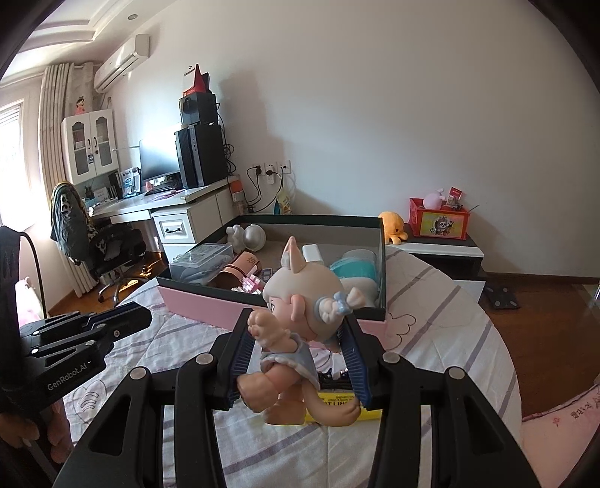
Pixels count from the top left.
### Of point (311, 75) and the doll seen at (296, 319), which has the smaller depth?
The doll seen at (296, 319).

### How far does point (408, 305) lie from the point of view of this shot?
25 cm.

### distance from the doll seen at (296, 319) to point (456, 342)?
21 cm.

### Find the distance between point (384, 341) and the camera.
21 cm.

